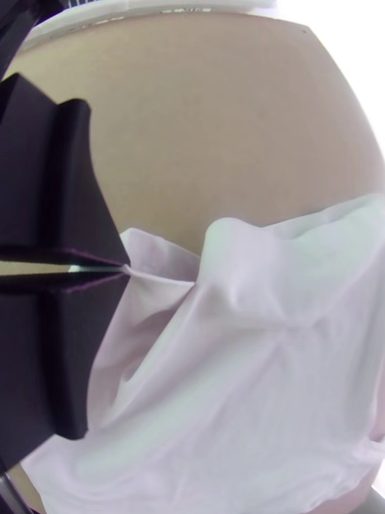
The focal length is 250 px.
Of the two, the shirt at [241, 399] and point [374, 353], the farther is point [374, 353].
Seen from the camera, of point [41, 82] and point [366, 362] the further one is point [366, 362].
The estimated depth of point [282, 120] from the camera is 213 mm.
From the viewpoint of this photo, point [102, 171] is 181 mm away.
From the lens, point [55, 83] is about 169 mm away.
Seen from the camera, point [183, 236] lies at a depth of 195 mm.
